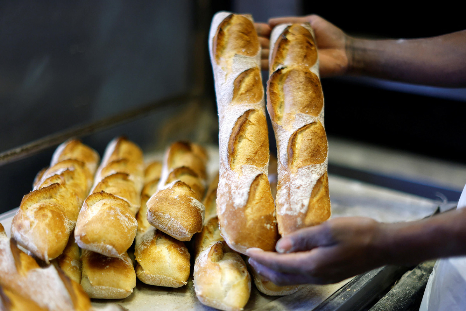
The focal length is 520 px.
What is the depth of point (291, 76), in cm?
81.9
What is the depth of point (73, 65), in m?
1.037
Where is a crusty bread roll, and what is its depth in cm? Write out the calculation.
Position in the image: (242, 135)
Opposite edges: (231, 14), (249, 247)
Size in pixels = sqrt((249 - 231)**2 + (247 - 14)**2) = 234 px
Real size ~ 35.0 cm
Depth = focal length * real size / size in pixels = 520 * 35.0 / 234 = 77.8 cm
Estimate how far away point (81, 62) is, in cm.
105.2
